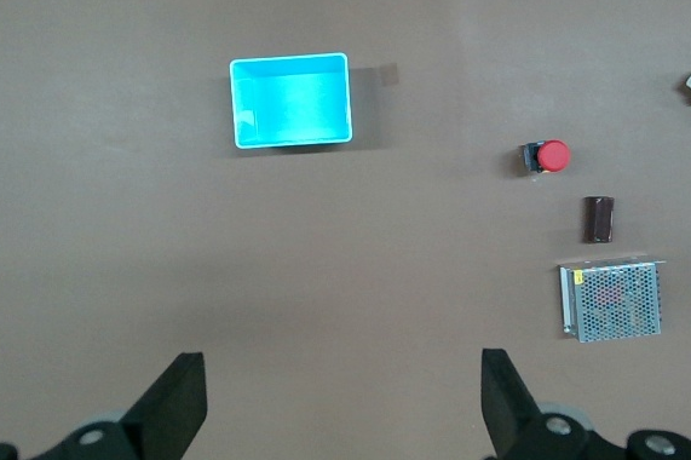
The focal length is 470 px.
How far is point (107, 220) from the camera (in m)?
0.650
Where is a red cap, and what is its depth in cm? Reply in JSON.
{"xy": [553, 155], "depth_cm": 56.5}
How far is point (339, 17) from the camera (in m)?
0.633
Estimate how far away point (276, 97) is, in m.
0.641
